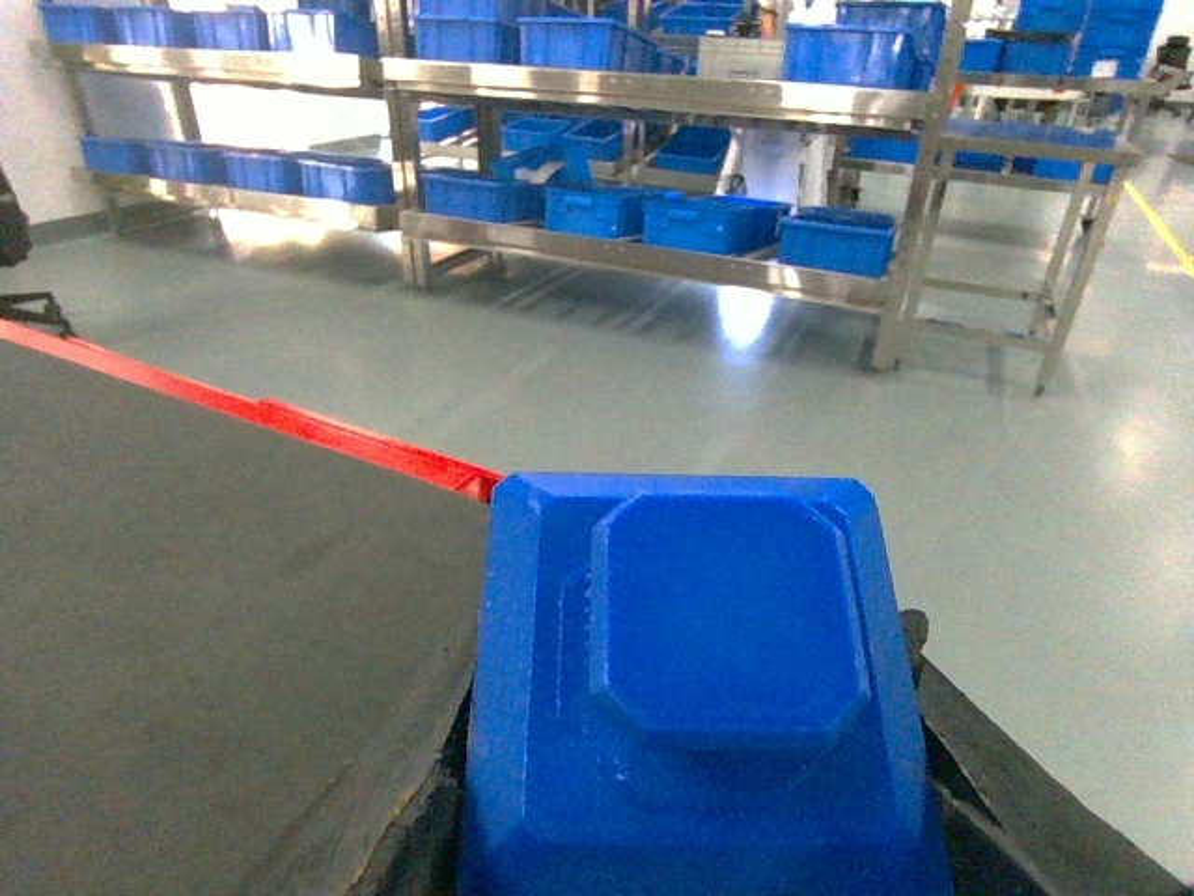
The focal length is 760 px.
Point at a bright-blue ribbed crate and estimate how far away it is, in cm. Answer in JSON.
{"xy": [823, 55], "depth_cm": 222.6}
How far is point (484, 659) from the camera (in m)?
0.07
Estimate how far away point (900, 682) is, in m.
0.07
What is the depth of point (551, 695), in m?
0.07
